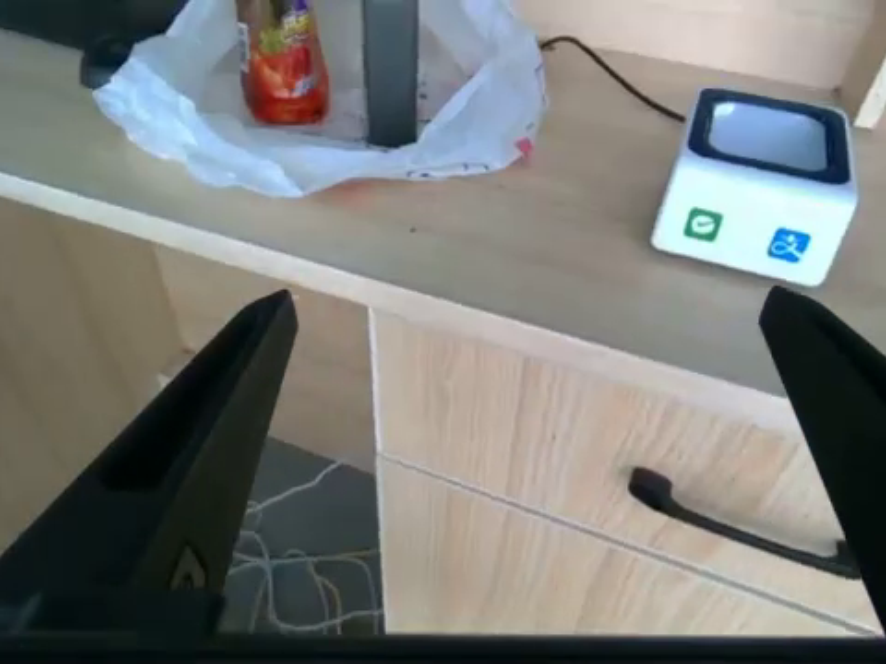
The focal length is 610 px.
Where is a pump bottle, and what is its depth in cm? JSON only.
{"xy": [392, 69], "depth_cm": 38.7}
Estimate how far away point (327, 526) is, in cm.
115.4
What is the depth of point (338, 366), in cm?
105.7
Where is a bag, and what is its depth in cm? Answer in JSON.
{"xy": [453, 137], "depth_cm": 35.8}
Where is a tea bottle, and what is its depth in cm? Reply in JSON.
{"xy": [281, 54], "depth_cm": 40.7}
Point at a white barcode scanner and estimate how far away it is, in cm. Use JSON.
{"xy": [759, 185], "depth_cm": 30.7}
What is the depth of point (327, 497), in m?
1.193
